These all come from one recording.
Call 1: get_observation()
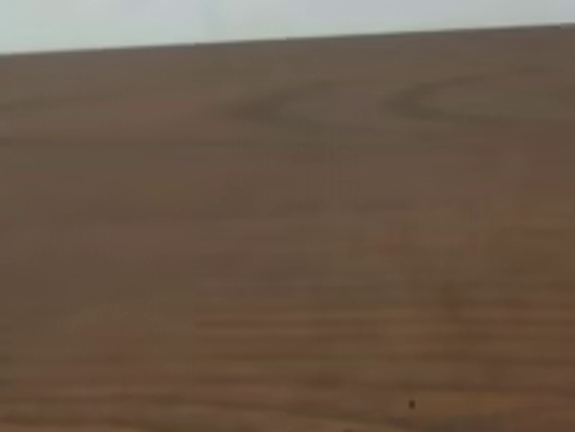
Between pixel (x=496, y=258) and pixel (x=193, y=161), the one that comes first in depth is pixel (x=496, y=258).
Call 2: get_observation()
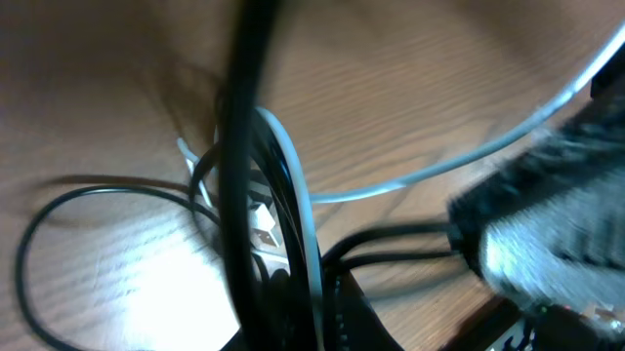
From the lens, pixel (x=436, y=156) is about 30 cm away.
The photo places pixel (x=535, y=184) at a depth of 6 cm.
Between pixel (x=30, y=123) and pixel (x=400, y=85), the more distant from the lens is pixel (x=400, y=85).
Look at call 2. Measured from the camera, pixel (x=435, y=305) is 32 cm away.
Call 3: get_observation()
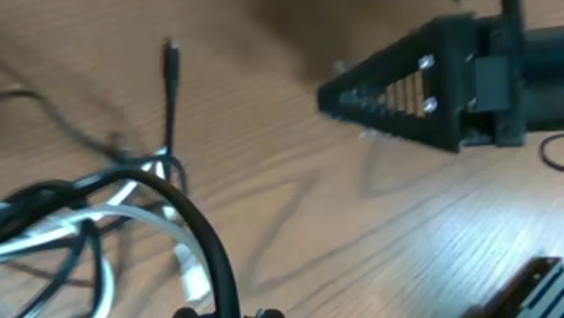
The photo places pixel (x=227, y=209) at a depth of 36 cm.
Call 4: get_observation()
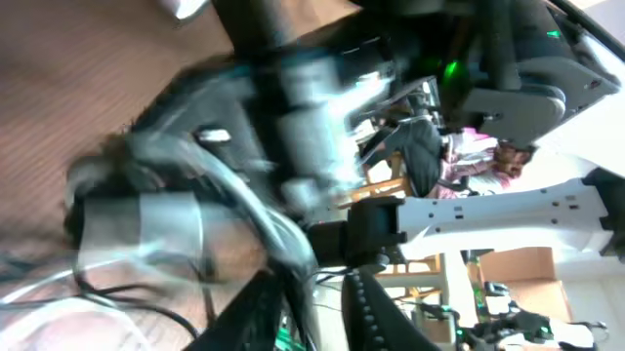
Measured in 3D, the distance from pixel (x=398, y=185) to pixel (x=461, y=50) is 189 cm.
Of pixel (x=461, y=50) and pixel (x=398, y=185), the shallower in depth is pixel (x=461, y=50).
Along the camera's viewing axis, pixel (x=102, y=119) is 27 cm out.
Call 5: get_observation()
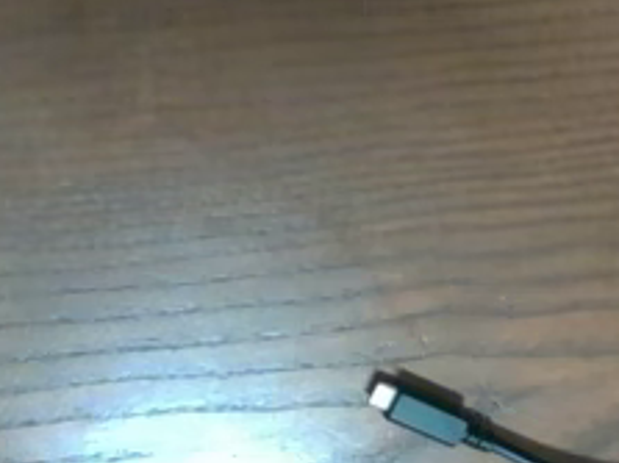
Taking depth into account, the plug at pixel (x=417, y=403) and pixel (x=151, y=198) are 9 cm apart.
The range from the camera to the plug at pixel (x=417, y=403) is 23 cm.
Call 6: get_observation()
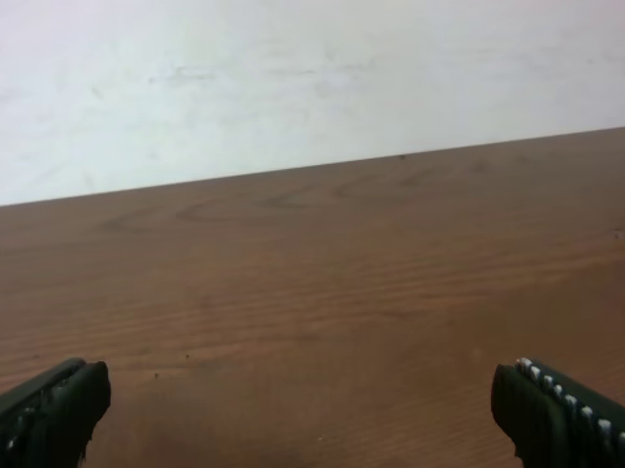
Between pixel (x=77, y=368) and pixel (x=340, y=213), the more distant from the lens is pixel (x=340, y=213).
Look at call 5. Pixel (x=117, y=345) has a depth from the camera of 22 cm.
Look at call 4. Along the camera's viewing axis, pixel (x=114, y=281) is 25 cm out.
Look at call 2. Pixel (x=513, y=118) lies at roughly 34 cm from the camera.
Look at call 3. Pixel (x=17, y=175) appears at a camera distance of 28 cm.
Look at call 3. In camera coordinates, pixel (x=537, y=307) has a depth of 55 cm.
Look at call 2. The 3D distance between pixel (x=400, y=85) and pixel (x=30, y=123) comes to 25 cm.
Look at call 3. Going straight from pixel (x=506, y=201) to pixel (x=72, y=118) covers 46 cm.
